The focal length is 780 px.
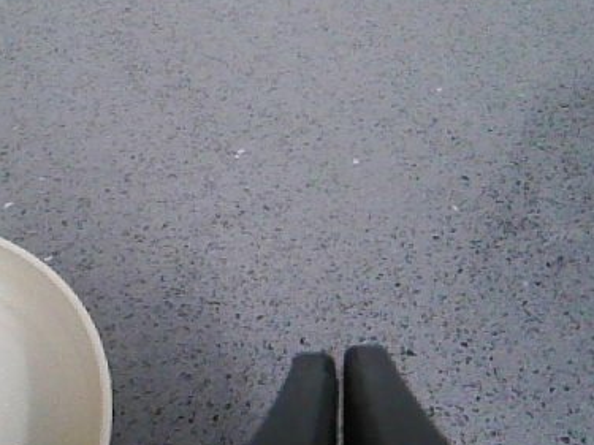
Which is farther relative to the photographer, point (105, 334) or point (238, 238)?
point (238, 238)

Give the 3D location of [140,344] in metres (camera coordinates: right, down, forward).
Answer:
(-0.061, 0.048, 0.312)

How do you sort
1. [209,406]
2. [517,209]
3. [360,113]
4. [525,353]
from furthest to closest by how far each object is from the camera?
[360,113], [517,209], [525,353], [209,406]

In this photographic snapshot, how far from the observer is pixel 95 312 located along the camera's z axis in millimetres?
321

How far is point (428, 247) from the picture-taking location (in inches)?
13.86

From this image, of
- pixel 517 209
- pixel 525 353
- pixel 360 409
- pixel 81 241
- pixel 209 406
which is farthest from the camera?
pixel 517 209

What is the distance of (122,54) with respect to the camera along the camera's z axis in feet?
1.427

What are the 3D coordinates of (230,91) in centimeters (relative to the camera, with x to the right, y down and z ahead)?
(-3.5, -7.0, 42.0)

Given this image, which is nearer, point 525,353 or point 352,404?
point 352,404

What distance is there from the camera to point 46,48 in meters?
0.434

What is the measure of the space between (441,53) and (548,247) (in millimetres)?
151

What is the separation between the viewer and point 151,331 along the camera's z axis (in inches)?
12.43

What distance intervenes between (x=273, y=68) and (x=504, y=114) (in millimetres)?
129

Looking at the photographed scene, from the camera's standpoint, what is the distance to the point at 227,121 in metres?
0.403

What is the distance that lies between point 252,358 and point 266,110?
15.1 centimetres

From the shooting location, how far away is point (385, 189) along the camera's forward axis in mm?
376

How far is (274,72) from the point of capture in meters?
0.433

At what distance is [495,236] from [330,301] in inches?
3.42

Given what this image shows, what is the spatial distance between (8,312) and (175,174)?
106mm

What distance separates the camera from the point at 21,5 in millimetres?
459

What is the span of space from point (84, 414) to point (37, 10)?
0.906 ft

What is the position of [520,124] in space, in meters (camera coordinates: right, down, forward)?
(0.120, -0.053, 0.414)
